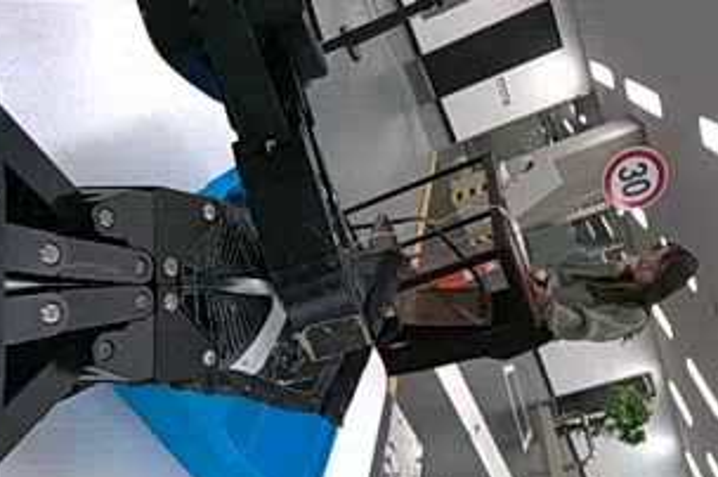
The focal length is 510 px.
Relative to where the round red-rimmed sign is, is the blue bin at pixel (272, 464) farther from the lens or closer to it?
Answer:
Closer.
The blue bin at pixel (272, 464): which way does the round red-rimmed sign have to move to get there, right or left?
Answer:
Left.
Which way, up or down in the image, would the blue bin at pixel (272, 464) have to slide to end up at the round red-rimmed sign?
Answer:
Up.
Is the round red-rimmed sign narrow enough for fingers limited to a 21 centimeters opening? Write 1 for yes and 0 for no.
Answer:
0
